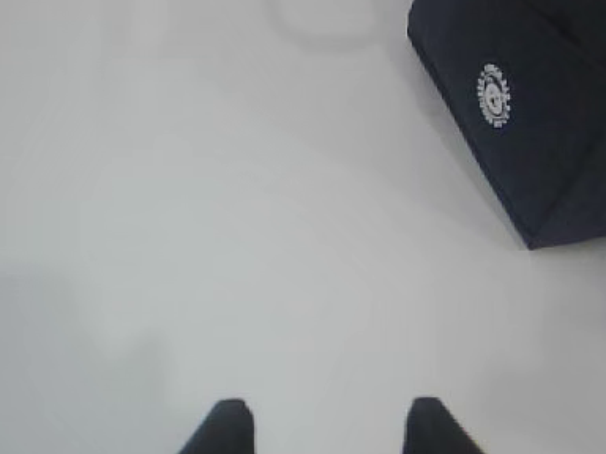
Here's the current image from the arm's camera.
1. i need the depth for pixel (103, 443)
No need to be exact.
Close to 0.28 meters.
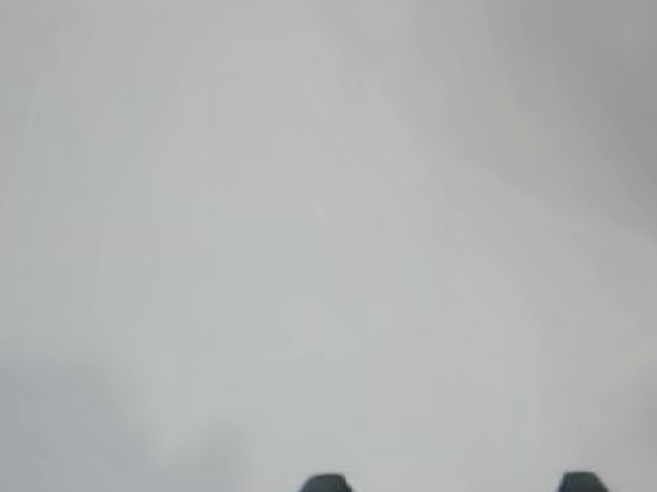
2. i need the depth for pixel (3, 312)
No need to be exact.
Close to 0.44 meters.
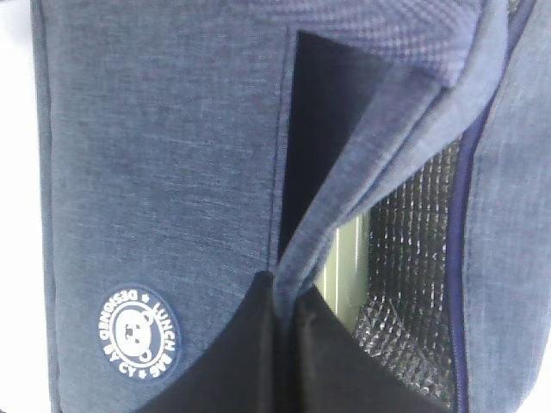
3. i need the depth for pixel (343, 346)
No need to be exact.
Close to 0.08 meters.
